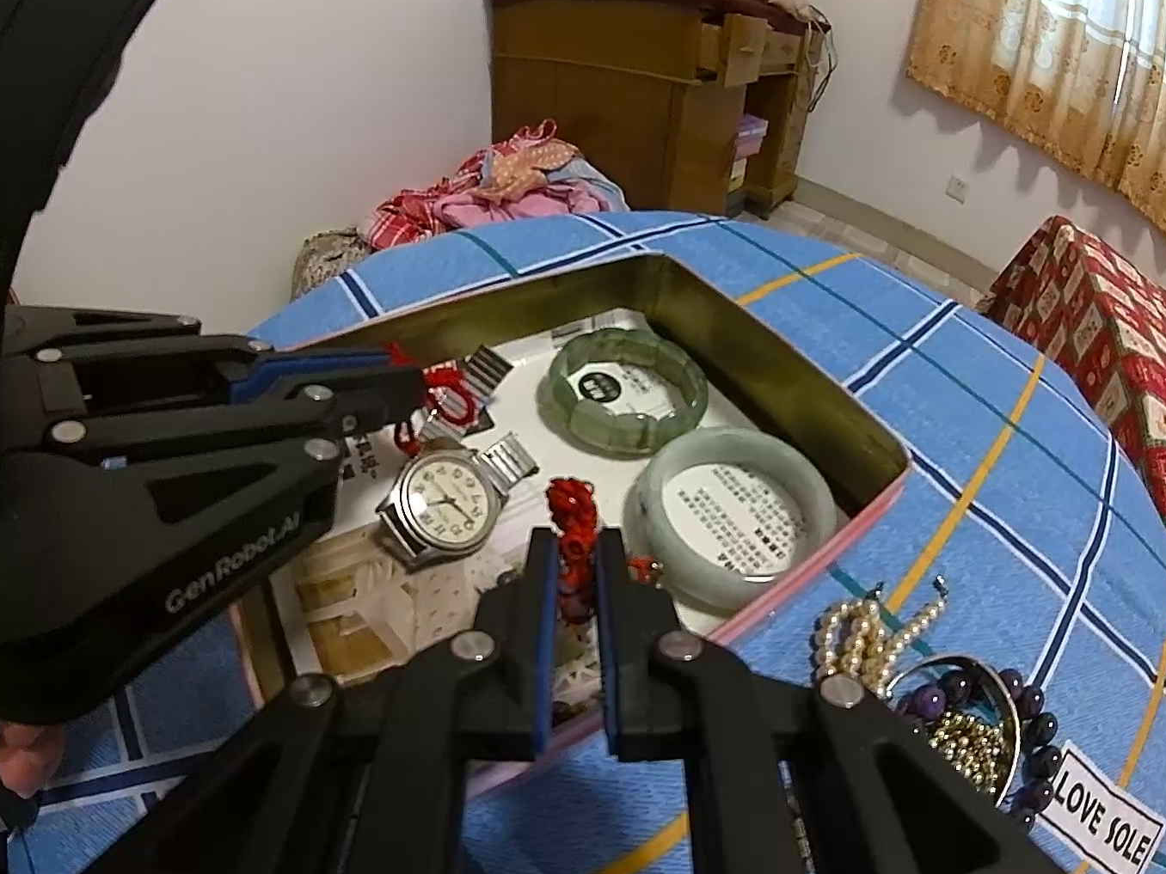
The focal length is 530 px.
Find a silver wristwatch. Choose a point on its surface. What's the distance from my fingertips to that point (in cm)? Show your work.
Where the fingertips would meet: at (573, 555), depth ≈ 12.9 cm
Silver wristwatch: at (444, 504), depth ≈ 16.6 cm
Ahead = object depth - fingertip depth = 16.6 - 12.9 = 3.7 cm
Right of the fingertips ≈ -4.2 cm
Down from the fingertips ≈ -0.6 cm
Distance = sqrt(ahead^2 + right^2 + down^2) = sqrt(3.7^2 + (-4.2)^2 + (-0.6)^2) = 5.6 cm
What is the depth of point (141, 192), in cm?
66.5
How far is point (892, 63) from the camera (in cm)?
136.5
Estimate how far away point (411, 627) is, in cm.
14.7
